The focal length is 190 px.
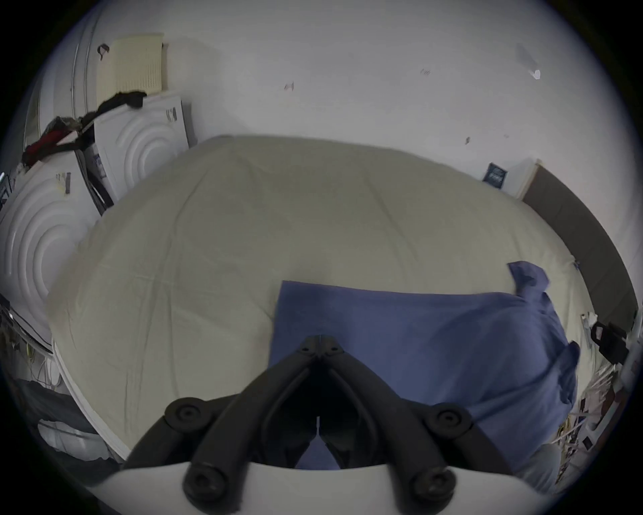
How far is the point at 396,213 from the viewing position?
36.1 centimetres

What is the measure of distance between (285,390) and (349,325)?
147mm

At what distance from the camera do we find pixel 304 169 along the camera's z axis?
46.9 centimetres

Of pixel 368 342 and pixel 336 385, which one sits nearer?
pixel 336 385

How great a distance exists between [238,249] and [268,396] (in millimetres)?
240

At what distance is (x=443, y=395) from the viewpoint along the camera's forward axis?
14.6 cm

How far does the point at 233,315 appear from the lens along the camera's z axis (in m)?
0.197

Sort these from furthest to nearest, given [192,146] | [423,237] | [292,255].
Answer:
[192,146] > [423,237] > [292,255]

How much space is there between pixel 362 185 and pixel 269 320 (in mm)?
368

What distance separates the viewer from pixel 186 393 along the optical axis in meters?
0.129

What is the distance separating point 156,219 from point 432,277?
53.6 cm

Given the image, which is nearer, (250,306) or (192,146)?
(250,306)

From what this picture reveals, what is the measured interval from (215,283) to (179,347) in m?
0.095

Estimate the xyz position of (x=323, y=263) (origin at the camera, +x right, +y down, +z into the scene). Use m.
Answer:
(0.001, 0.007, 0.259)

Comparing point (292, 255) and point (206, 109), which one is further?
point (206, 109)

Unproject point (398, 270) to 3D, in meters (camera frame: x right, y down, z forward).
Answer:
(0.111, 0.017, 0.261)

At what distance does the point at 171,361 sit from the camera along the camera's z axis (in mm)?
147

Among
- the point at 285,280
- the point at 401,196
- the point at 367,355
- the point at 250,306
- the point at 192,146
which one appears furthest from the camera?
the point at 192,146

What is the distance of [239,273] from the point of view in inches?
9.27

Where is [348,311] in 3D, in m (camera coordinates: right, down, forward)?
(0.031, 0.062, 0.213)

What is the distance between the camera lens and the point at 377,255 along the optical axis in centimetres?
27.7

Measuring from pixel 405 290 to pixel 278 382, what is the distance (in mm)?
218

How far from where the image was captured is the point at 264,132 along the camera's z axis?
84.7 centimetres
